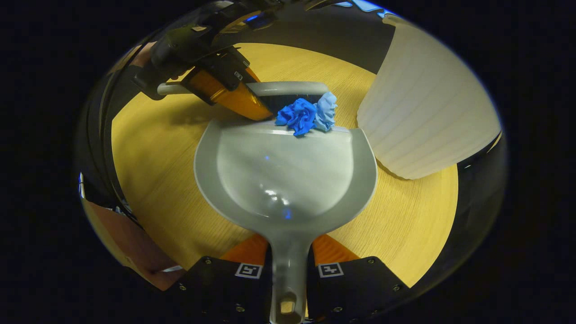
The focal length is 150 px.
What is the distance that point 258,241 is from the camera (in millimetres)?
109

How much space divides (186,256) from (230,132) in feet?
0.74

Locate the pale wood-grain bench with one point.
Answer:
(158, 179)

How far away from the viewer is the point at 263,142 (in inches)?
7.38

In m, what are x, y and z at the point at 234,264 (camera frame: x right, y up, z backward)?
(-0.036, -0.073, -0.068)

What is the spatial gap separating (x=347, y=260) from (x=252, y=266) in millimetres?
66

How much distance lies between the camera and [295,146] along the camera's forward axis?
0.19 metres

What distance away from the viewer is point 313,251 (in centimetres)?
9.3

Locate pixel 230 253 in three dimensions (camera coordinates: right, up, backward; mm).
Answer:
(-46, -77, -86)

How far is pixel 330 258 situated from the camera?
81mm

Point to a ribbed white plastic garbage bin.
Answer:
(427, 116)

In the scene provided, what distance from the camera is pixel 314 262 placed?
7.9 centimetres

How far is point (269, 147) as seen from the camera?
0.611 feet

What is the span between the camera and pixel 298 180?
17.1 cm
